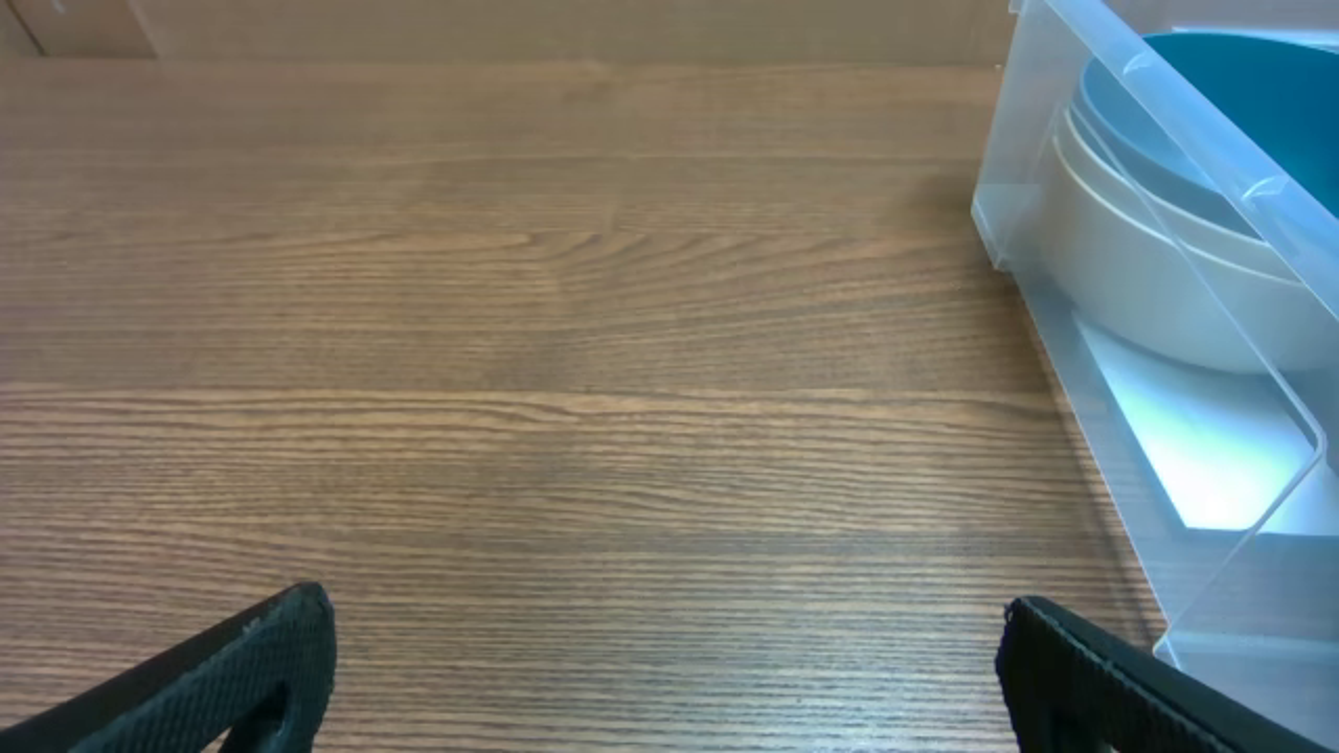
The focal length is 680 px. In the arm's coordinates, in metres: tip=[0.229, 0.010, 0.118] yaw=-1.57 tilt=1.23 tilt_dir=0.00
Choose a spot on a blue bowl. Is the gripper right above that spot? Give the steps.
Blue bowl: pixel (1266, 80)
Going straight down, the gripper lands: below the picture
Offset right in the picture ≈ 0.291 m
Offset up in the picture ≈ 0.295 m
Picture right, in the arm's axes = (cos(yaw), sin(yaw)) = (cos(-1.57), sin(-1.57)) = (0.001, -1.000)
Picture up, in the arm's axes = (-sin(yaw), cos(yaw)) = (1.000, 0.001)
Move = offset right × picture right + offset up × picture up = 0.291 × (0.001, -1.000) + 0.295 × (1.000, 0.001) = (0.295, -0.291) m
Goal = tip + move = (0.229, 0.010) + (0.295, -0.291) = (0.524, -0.281) m
Distance to move = √(0.295² + (-0.291)²) = 0.414 m
Lined up (within 0.02 m)? 0.414 ≥ 0.02, so no
